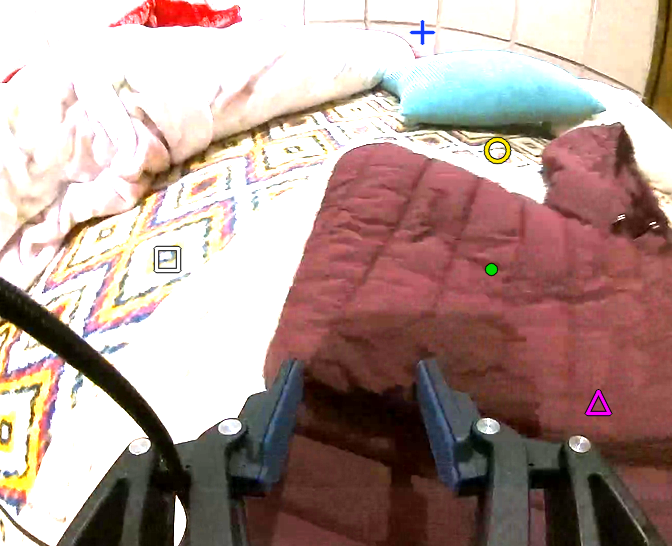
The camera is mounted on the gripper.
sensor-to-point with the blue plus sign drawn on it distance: 1370 millimeters
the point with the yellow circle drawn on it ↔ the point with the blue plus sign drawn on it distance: 1501 millimeters
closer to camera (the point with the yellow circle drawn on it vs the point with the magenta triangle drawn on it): The point with the magenta triangle drawn on it
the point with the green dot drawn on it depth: 160 millimeters
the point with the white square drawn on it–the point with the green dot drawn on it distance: 261 millimeters
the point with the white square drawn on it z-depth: 261 millimeters
